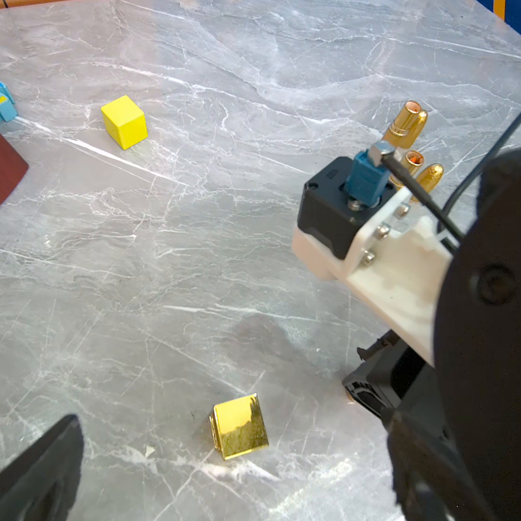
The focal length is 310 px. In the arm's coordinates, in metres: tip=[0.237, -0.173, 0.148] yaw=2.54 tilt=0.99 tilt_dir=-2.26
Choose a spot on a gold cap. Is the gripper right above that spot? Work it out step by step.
Gold cap: at (411, 120)
Spot straight below the gripper: (221, 433)
Gap right in the picture ≈ 0.181 m
Gap up in the picture ≈ 0.250 m
Picture right, in the arm's axes = (cos(yaw), sin(yaw)) = (cos(2.54), sin(2.54)) = (-0.824, 0.566)
Picture up, in the arm's axes = (-sin(yaw), cos(yaw)) = (-0.566, -0.824)
Move = gap right · picture right + gap up · picture up = 0.181 · (-0.824, 0.566) + 0.250 · (-0.566, -0.824) = (-0.291, -0.104) m
New position = tip + move = (0.237, -0.173) + (-0.291, -0.104) = (-0.054, -0.277) m
Distance to move = √((-0.291)² + (-0.104)²) = 0.309 m
Lined up (within 0.02 m)? 0.309 ≥ 0.02, so no
